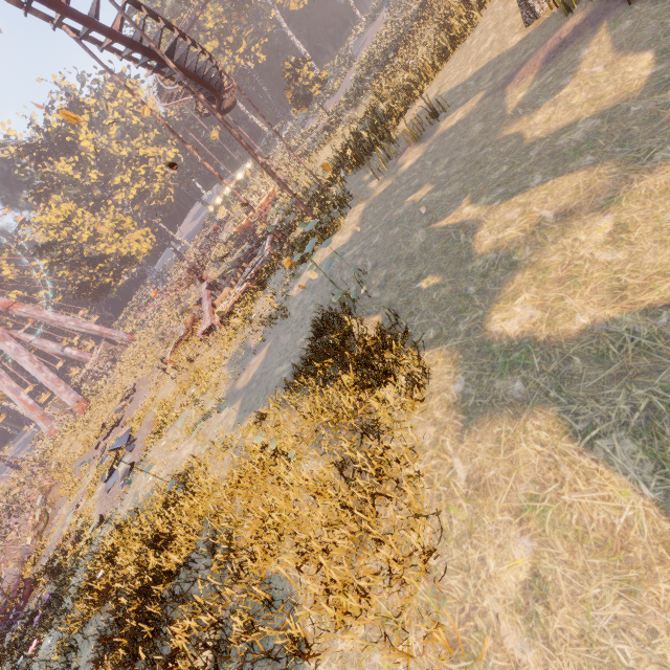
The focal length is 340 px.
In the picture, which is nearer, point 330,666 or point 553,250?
point 330,666

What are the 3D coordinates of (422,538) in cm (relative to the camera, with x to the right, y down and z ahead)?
(109, 253, 417)

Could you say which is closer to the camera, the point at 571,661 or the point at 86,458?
the point at 571,661

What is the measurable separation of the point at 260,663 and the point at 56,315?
59.6 meters

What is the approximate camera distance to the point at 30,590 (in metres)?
16.9

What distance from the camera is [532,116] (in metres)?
8.84

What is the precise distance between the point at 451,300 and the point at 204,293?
21.3m

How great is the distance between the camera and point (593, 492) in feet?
11.3

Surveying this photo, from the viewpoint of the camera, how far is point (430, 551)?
163 inches

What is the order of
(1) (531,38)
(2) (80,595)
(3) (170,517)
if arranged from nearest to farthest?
(3) (170,517)
(2) (80,595)
(1) (531,38)

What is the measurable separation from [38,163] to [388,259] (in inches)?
2916

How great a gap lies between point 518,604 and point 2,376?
208ft

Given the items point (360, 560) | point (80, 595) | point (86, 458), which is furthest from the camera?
point (86, 458)

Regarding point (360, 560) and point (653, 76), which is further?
point (653, 76)

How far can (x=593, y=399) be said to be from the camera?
12.9 feet

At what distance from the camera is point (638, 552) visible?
2992 mm

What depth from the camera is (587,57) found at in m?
8.58

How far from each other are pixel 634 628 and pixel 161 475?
41.7 feet

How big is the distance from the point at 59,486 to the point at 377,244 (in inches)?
1415

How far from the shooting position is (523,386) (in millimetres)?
4609

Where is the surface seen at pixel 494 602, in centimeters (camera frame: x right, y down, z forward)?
(166, 279, 349)

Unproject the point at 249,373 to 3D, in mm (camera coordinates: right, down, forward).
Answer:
(-3303, 1479, 12969)

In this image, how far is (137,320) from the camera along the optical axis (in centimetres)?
7025
